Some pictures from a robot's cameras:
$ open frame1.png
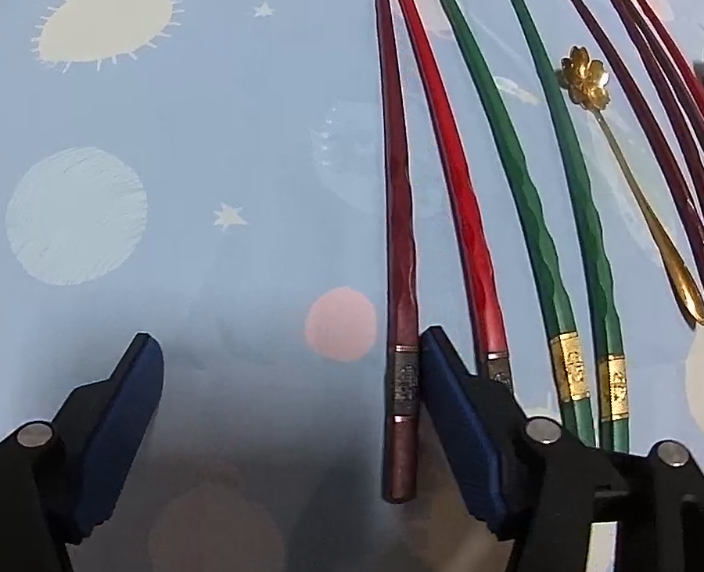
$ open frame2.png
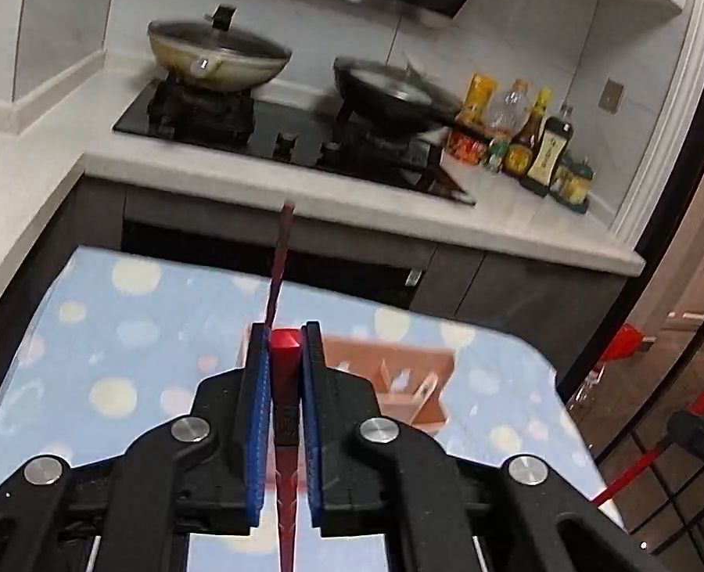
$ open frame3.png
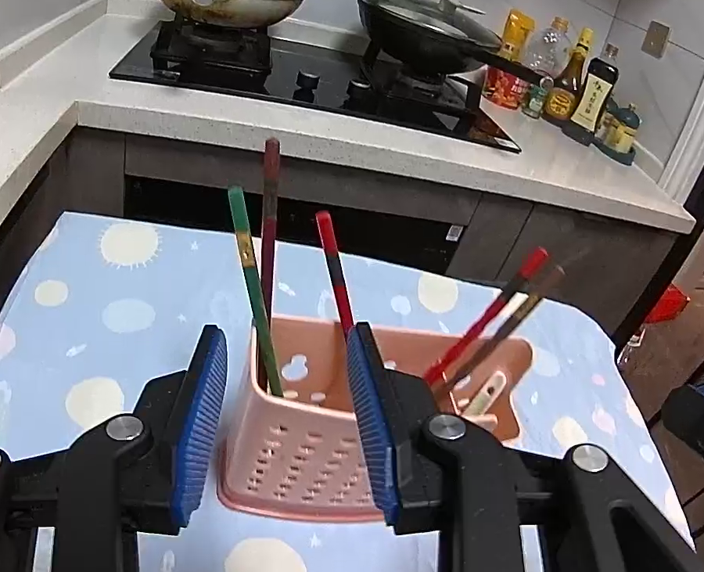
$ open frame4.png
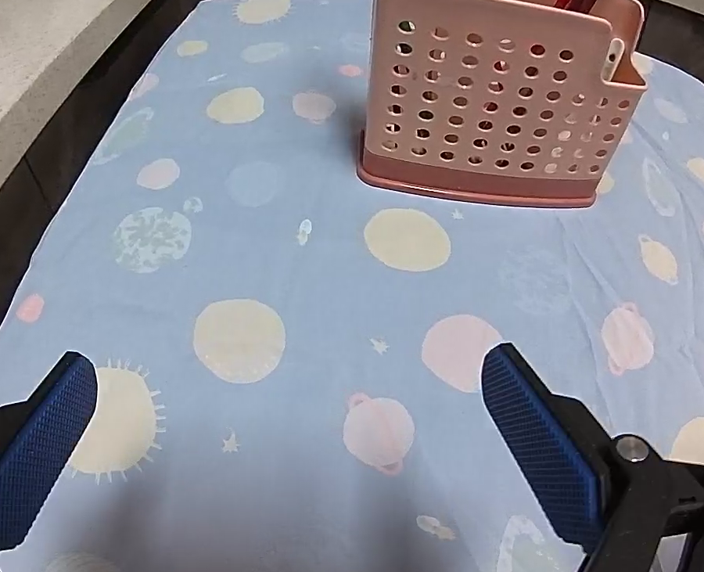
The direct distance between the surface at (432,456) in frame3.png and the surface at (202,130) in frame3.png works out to 64.0 centimeters.
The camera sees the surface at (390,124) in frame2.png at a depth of 101.9 centimeters.
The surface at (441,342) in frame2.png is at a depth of 66.9 centimeters.
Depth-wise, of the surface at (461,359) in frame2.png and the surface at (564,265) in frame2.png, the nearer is the surface at (461,359) in frame2.png.
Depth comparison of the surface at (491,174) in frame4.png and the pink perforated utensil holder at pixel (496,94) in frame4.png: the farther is the surface at (491,174) in frame4.png.
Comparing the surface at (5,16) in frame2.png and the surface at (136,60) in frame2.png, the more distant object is the surface at (136,60) in frame2.png.
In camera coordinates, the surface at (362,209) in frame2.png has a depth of 84.0 centimeters.
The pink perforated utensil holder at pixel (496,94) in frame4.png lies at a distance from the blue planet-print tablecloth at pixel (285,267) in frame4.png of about 16.0 centimeters.
